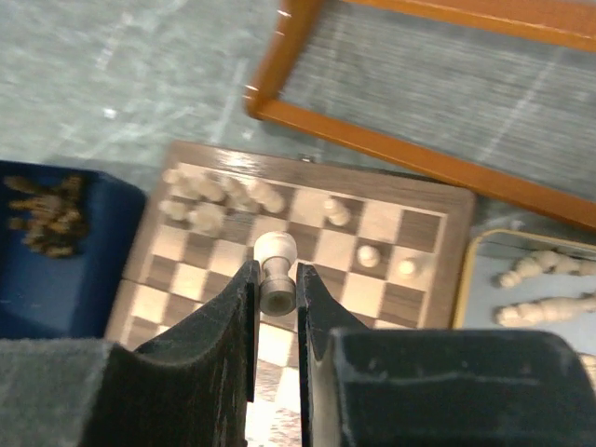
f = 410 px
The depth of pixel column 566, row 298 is 29 cm.
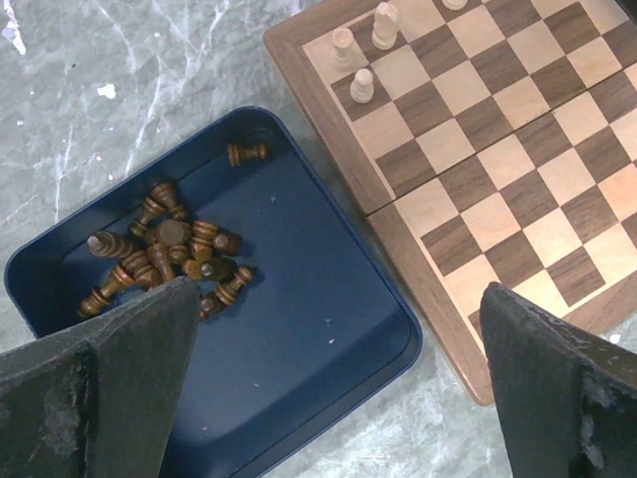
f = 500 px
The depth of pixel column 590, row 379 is 8 cm.
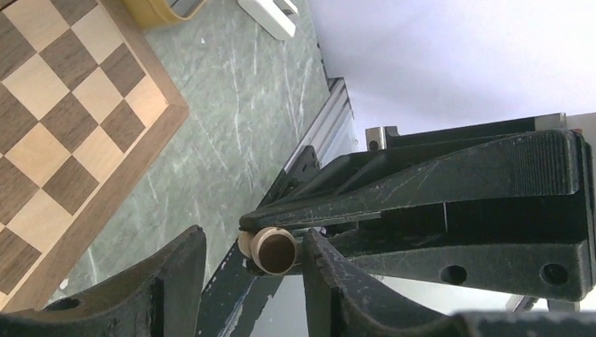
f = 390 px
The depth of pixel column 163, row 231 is 36 cm.
